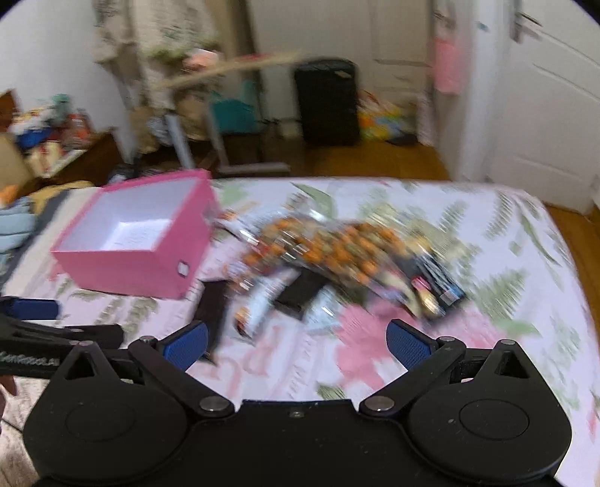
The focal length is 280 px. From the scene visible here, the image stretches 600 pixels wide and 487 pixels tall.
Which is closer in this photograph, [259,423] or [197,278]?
[259,423]

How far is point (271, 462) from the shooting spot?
4.1 cm

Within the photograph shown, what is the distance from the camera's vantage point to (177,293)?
0.401m

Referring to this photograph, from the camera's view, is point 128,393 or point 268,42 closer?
point 128,393

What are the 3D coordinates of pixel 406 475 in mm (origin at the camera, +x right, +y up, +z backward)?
(20, -38, -36)

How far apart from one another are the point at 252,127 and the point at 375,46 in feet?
3.014

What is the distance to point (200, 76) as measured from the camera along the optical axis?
0.805 metres

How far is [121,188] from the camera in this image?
0.506m

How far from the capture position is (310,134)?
1550 mm

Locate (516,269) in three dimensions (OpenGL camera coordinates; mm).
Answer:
(350, -13, -345)

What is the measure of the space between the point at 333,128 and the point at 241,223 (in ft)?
4.217

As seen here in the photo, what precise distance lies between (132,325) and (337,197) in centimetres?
43.4

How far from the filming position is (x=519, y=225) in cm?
40.4

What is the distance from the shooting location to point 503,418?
43mm

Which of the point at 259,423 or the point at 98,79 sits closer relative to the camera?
the point at 259,423

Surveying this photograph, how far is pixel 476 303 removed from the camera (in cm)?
32.6

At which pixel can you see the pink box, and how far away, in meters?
[127,263], 0.357 meters

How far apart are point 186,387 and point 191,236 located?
40.1 cm
